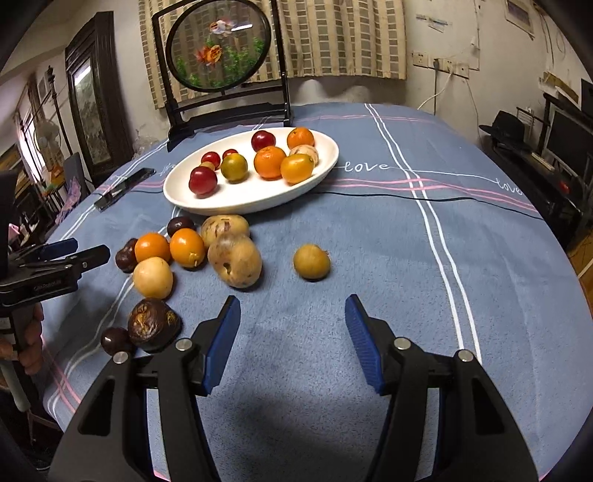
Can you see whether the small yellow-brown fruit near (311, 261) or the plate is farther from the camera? plate
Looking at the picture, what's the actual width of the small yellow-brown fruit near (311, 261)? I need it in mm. 29
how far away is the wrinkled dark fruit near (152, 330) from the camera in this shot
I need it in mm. 132
